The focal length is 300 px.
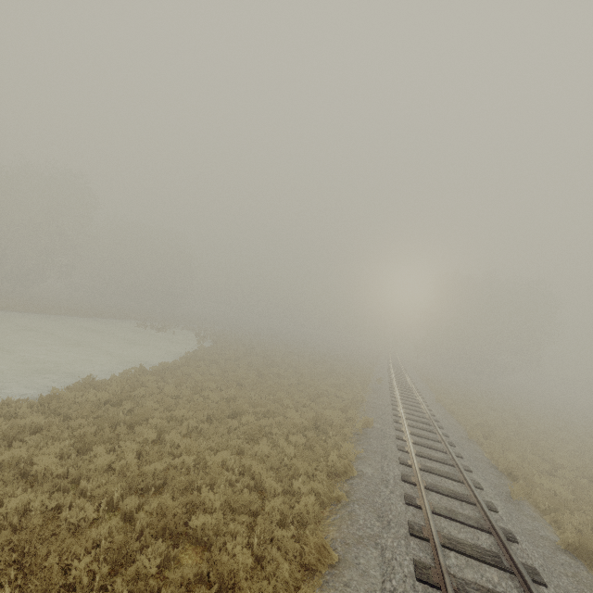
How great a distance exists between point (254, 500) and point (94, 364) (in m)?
15.4

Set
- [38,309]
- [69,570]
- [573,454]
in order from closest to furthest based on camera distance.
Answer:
1. [69,570]
2. [573,454]
3. [38,309]

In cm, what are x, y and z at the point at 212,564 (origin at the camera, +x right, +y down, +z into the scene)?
(-146, 466, 516)

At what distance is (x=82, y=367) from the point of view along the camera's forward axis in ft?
54.2

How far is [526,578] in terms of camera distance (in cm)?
547

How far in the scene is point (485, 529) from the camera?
706 centimetres

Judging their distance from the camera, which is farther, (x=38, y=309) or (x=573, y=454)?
(x=38, y=309)

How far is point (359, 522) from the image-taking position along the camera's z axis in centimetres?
675

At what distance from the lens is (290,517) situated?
6.47 m

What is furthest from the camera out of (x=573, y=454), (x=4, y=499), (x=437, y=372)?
(x=437, y=372)

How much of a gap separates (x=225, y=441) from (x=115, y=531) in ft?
13.5

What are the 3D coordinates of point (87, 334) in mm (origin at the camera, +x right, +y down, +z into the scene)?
(-18828, 3382, 26719)

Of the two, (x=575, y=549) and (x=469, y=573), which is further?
(x=575, y=549)

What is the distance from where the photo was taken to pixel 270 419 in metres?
12.0

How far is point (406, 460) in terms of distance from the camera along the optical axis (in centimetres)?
1018

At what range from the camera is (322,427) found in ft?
43.8

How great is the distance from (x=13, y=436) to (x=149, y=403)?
4297 millimetres

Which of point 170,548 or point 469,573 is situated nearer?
point 170,548

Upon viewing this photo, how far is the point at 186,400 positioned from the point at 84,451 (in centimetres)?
498

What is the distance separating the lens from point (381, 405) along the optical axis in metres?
18.1
